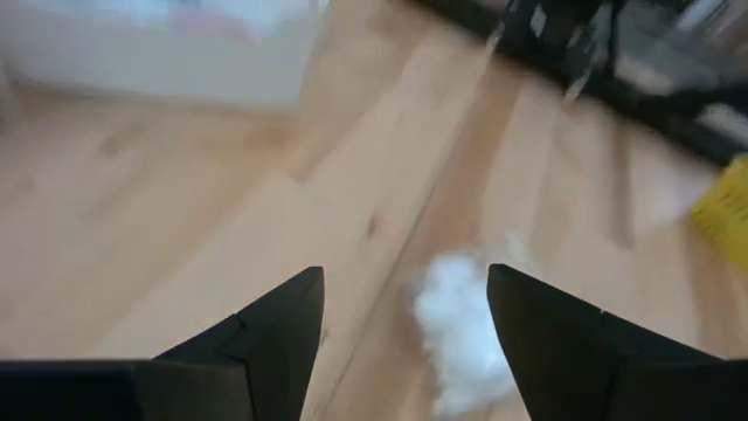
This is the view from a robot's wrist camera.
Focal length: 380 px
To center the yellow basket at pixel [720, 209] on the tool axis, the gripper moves 11.5 in right and 2.1 in down.
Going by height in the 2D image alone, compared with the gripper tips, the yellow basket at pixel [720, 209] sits higher.
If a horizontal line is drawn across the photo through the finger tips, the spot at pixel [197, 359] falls below it.
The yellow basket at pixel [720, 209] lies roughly 14.5 in from the fingertips.
